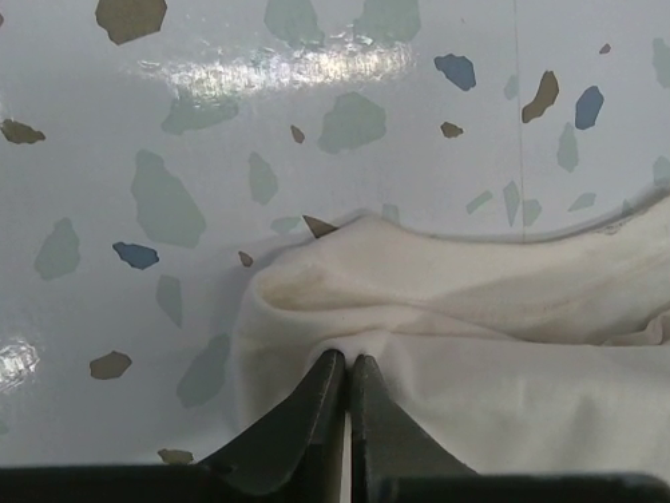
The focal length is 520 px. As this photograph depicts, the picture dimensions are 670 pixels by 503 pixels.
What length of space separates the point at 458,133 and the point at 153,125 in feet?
0.30

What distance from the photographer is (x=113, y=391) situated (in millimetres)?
147

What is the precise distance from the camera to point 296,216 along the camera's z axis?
0.506ft

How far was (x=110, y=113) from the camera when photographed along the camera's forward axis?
13.3 centimetres

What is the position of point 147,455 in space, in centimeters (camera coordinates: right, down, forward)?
(-5.5, 6.0, 15.4)

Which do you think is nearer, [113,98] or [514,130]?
[113,98]

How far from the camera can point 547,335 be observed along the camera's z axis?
191 millimetres

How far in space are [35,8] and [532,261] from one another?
161 millimetres

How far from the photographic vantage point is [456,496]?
0.03 meters

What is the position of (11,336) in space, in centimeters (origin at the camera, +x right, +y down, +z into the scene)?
(-8.1, 2.2, 13.6)

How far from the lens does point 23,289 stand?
13.5 centimetres

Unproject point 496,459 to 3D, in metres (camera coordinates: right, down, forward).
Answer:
(0.051, 0.066, 0.159)

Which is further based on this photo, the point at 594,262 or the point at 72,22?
the point at 594,262

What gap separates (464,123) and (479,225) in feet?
0.11

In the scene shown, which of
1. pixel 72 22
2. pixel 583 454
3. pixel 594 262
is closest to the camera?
pixel 72 22

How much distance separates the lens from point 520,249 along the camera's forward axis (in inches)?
7.10

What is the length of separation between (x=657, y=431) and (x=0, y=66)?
204mm

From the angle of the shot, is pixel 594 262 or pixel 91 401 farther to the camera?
pixel 594 262

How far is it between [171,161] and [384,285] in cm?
7.1

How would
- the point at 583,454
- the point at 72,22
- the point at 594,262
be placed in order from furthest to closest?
the point at 594,262
the point at 583,454
the point at 72,22

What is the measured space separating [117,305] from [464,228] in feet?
0.36

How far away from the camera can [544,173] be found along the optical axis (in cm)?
18.1

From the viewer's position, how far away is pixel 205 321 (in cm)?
15.2
